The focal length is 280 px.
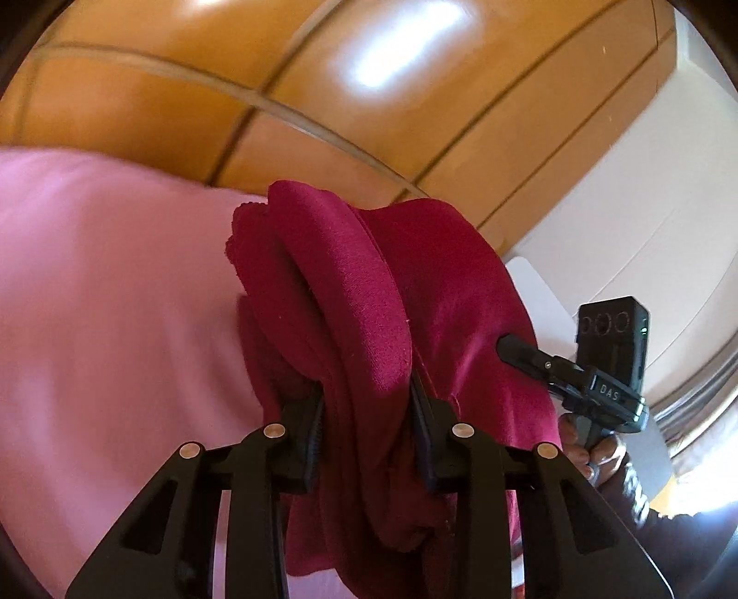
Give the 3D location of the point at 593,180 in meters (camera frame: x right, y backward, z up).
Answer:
(1.004, -0.883, 0.581)

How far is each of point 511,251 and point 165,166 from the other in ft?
4.116

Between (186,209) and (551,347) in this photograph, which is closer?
(186,209)

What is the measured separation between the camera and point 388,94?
38.6 centimetres

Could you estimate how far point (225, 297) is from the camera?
0.227 meters

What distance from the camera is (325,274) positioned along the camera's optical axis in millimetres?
111

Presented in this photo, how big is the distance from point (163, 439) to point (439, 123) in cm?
63.4

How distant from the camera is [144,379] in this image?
0.429ft

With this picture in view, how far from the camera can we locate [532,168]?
2.353ft

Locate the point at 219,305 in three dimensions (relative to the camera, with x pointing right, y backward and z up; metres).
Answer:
(-0.128, -0.217, 0.003)

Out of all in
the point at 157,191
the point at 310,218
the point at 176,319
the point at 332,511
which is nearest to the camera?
the point at 332,511

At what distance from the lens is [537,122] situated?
0.549 metres

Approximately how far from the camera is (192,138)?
0.299 m

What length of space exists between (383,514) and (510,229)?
1.116m

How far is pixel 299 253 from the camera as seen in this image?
0.117 m

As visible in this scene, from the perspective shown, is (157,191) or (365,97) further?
(365,97)

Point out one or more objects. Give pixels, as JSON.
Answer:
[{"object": "pink bed", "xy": [116, 300]}, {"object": "red garment", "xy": [415, 295]}]

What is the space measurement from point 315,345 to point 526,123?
0.788m
